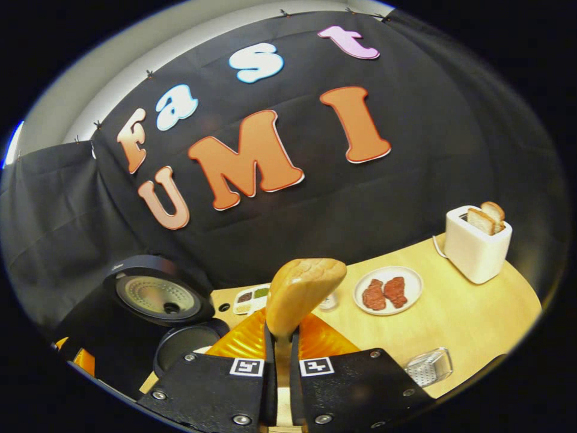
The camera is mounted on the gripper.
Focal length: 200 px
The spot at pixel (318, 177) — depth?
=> 60.4 cm
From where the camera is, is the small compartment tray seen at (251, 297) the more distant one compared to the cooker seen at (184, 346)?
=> yes
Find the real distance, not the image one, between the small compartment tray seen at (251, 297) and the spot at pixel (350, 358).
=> 67.4 cm
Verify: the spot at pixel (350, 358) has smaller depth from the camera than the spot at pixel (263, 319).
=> yes
